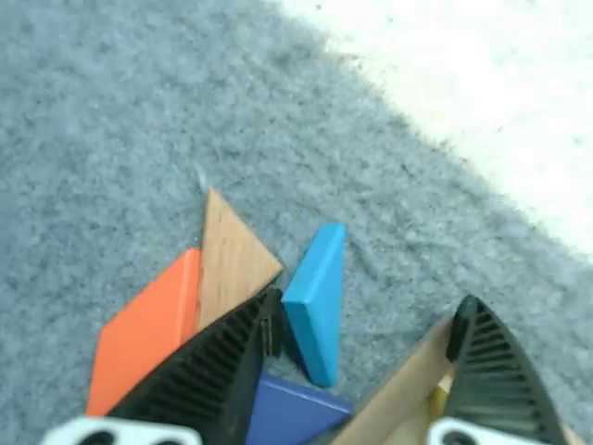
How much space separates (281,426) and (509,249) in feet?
0.280

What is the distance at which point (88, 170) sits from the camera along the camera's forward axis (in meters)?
0.134

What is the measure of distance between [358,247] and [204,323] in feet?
0.168

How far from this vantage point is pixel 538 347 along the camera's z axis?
0.409ft

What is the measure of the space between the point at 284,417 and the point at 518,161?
10.5 cm

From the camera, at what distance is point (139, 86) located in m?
0.138

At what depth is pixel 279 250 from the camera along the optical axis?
13.1 cm

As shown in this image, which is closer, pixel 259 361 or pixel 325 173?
pixel 259 361

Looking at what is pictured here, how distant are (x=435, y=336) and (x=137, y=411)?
8.2 cm

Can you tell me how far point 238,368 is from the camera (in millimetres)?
93

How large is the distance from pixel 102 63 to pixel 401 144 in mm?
102

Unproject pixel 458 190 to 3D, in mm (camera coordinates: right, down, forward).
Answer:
(47, -10, 132)

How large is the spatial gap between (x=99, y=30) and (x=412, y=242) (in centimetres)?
12.5

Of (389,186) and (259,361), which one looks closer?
(259,361)

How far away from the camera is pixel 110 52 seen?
0.458ft

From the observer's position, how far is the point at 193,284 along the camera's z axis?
12.0cm

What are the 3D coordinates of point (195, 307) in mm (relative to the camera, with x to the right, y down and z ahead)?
(-32, 24, 121)

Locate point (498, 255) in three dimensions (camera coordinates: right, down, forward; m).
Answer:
(0.059, 0.010, 0.129)

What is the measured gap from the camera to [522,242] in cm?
12.9

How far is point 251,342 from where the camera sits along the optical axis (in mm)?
103

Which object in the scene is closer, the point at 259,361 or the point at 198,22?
the point at 259,361
